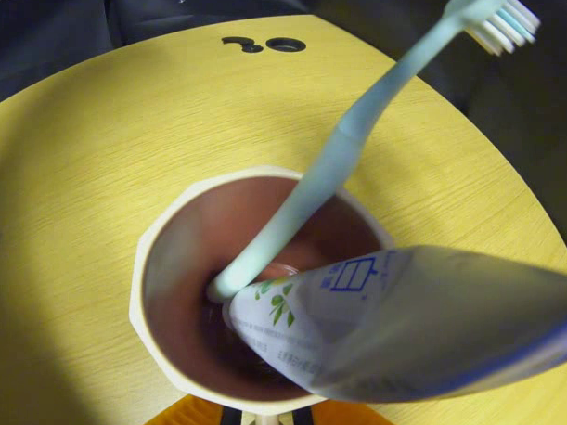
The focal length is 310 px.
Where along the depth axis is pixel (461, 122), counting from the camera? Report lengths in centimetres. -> 29.1cm
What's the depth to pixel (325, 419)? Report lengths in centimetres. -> 7.8cm
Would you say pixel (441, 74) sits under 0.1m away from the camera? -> No
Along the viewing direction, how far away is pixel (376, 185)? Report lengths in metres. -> 0.232m
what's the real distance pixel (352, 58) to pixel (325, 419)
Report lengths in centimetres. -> 41.0cm
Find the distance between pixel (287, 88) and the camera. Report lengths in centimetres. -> 29.0cm
